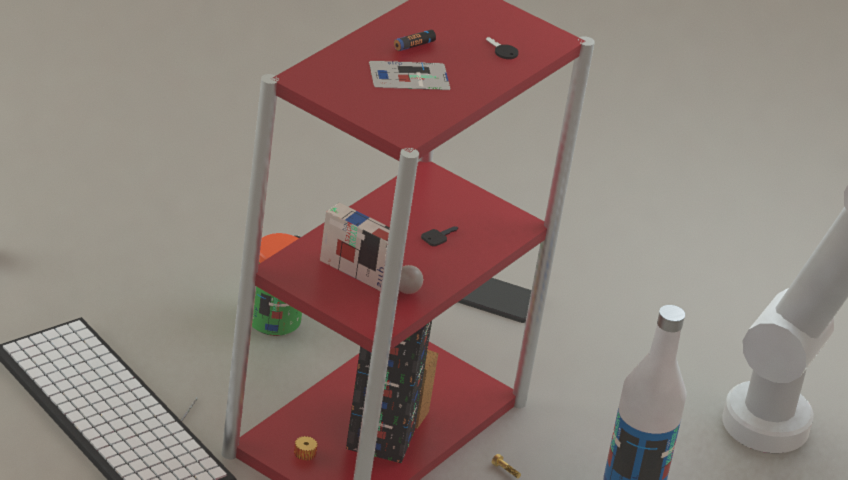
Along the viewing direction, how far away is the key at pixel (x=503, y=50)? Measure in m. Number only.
3.08
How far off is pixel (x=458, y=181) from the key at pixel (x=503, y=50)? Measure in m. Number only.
0.29
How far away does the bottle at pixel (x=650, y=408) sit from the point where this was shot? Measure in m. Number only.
3.17
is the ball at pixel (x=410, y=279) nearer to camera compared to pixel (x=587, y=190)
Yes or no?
yes
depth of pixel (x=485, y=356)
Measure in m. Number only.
3.51
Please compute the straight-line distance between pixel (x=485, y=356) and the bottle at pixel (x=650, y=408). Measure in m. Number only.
0.40
